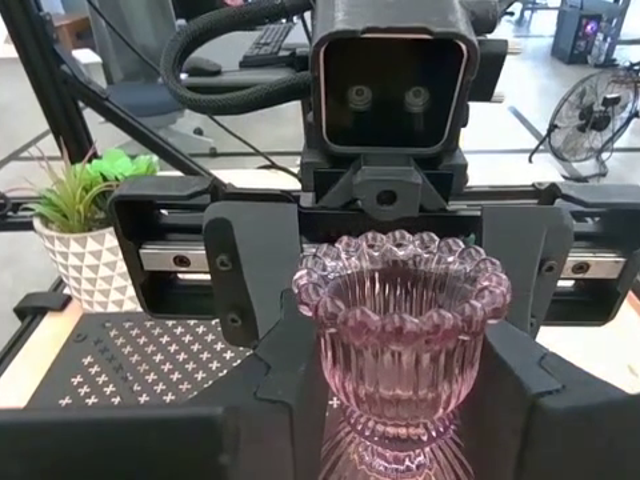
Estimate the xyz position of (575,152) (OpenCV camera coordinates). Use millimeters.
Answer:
(1503, -513, 2438)

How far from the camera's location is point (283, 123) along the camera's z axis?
3091mm

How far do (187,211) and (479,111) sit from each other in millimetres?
3575

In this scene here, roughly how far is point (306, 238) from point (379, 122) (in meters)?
0.046

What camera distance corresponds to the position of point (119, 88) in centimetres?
272.7

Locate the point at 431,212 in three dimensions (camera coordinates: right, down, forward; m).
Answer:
(0.037, -0.009, 0.141)

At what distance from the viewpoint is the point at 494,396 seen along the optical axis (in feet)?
0.234

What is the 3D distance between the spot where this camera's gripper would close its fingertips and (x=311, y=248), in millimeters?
47

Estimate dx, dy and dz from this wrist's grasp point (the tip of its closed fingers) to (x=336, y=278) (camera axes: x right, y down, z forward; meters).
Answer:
(-0.014, -0.012, -0.027)

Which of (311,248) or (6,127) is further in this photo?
(6,127)

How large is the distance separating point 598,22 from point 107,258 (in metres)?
5.101

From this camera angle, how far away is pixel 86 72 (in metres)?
0.587

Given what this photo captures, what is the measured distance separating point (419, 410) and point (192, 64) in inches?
47.56

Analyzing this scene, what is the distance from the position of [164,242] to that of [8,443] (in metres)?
0.122

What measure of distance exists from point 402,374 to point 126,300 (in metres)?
0.492

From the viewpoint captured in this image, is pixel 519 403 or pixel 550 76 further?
pixel 550 76

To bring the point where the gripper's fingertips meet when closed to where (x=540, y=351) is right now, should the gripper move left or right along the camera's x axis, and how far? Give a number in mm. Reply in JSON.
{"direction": "right", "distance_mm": 22}

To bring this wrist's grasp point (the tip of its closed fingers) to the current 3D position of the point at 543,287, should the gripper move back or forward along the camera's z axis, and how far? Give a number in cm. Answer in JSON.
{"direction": "forward", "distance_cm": 2.2}

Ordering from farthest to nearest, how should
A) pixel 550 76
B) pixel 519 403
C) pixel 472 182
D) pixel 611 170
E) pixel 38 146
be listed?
pixel 550 76 > pixel 38 146 > pixel 611 170 > pixel 472 182 > pixel 519 403

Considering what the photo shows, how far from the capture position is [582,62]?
4.222 metres

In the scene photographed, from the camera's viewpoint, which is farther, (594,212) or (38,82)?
(38,82)

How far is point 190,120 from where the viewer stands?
313.3cm

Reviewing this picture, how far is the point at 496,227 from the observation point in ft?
0.408

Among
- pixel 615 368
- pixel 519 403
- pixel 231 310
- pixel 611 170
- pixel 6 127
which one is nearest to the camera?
pixel 519 403

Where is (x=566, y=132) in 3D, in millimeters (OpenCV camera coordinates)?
(1422, -619, 2397)

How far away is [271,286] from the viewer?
126 millimetres

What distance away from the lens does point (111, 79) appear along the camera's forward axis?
9.019 ft
